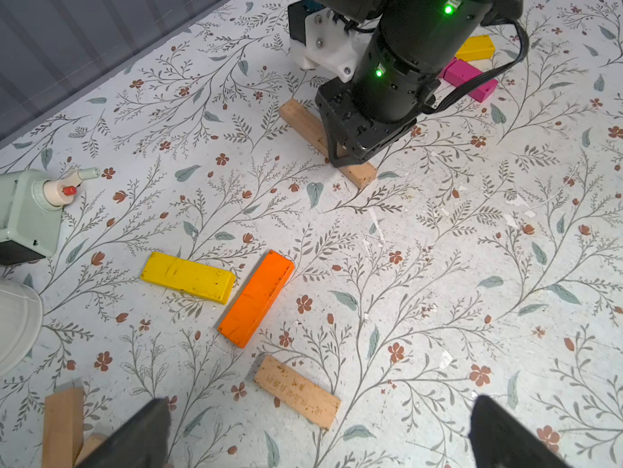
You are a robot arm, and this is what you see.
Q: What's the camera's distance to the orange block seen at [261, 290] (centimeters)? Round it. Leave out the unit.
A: 29
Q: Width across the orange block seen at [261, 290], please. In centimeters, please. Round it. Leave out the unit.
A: 3
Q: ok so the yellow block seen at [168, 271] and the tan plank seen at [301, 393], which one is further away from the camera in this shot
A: yellow block
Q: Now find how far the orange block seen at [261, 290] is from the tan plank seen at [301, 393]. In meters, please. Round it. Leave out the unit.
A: 0.09
